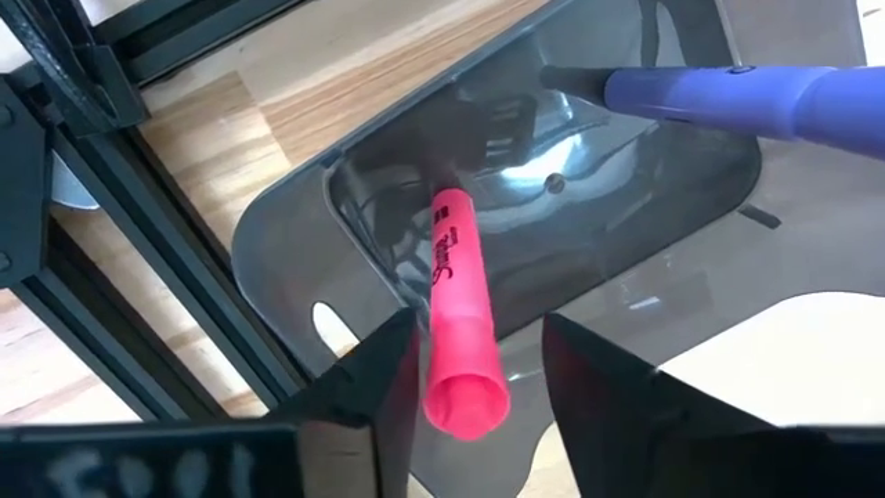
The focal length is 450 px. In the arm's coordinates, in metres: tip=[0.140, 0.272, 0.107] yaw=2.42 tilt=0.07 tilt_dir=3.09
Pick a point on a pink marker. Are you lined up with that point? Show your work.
Pink marker: at (468, 394)
Spot straight below the gripper: (487, 331)
Error right in the image ~ -0.007 m
Error up in the image ~ -0.004 m
Image right, in the arm's axes = (cos(yaw), sin(yaw)) = (cos(2.42), sin(2.42)) = (-0.751, 0.661)
Image up, in the arm's axes = (-sin(yaw), cos(yaw)) = (-0.661, -0.751)
Move = error right * image right + error up * image up = -0.007 * (-0.751, 0.661) + (-0.004) * (-0.661, -0.751) = (0.008, -0.002) m
Target = tip + move = (0.140, 0.272) + (0.008, -0.002) = (0.148, 0.270) m
Length of the move = sqrt(0.008**2 + (-0.002)**2) = 0.008 m
Lined up (within 0.02 m)? 0.008 < 0.02, so yes
